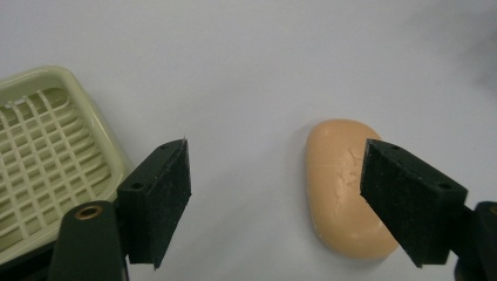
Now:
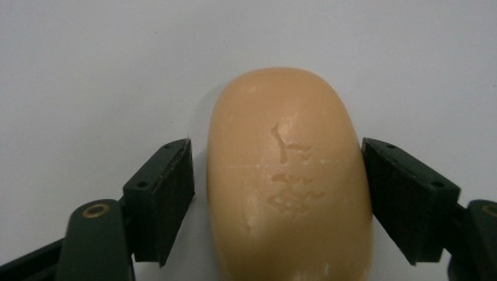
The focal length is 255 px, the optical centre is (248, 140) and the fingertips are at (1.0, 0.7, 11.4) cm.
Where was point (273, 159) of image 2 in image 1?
[350, 163]
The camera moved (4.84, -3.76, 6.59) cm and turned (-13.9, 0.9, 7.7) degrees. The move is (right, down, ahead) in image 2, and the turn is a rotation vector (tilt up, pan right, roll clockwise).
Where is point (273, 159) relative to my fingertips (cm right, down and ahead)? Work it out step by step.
Same point in image 1: (350, 163)
Lens distortion: small
Corrected for the turn = (350, 163) rotated by (13.9, -0.9, -7.7) degrees = (345, 87)
Parallax in x = 345 - 273 = 72 px
Pixels from centre = 345 - 248 = 97 px
Depth = (focal length · move right - pixels from centre · move ahead) / parallax = (255 · 4.84 - 97 · 6.59) / 72 = (1234.2 - 639.23) / 72 = 594.97 / 72 = 8.3 cm
Right of the camera = (x - centre x) · depth / focal length = (273 - 248) · 8.3 / 255 = 0.8 cm
Down from the camera = (y - centre y) · depth / focal length = (159 - 140) · 8.3 / 255 = 0.6 cm
From the fingertips = (right, down, depth) - fingertips = (0.8, 0.6, 8.3) - (1.0, 0.7, 11.4) = (-0.2, -0.1, -3.1) cm
Would closing now pinch that exact spot? maybe
